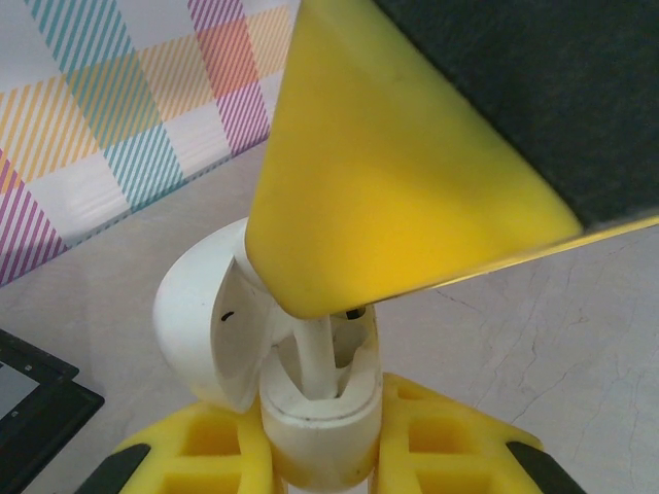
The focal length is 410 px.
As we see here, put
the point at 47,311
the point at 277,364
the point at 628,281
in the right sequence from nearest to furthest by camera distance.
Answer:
the point at 277,364
the point at 628,281
the point at 47,311

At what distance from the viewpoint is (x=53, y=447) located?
0.885ft

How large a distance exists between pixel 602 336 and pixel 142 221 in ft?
1.57

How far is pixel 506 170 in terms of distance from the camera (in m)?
0.03

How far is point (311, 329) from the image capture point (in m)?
0.06

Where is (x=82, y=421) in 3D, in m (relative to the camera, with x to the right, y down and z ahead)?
(-0.172, 0.124, 0.286)

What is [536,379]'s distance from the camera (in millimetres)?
275

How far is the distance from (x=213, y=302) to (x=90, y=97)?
49.3cm

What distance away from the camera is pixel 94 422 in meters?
0.29

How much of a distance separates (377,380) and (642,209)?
47mm

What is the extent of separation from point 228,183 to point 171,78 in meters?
0.15

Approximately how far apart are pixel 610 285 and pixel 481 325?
0.389 feet

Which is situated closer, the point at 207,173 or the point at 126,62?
the point at 126,62

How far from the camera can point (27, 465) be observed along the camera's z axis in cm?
25.8

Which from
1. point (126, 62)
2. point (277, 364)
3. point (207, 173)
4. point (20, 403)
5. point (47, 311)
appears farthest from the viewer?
point (207, 173)

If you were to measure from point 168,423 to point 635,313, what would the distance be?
0.36m

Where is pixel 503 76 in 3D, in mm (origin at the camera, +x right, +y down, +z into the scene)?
(15, -14, 33)

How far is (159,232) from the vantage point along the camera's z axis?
1.541 feet

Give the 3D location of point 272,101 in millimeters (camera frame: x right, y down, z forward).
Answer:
(-84, -240, 659)

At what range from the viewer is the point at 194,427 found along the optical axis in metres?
0.07

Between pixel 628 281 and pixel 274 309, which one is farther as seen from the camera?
pixel 628 281

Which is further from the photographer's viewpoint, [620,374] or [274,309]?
[620,374]

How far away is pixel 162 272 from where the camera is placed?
41.2 centimetres
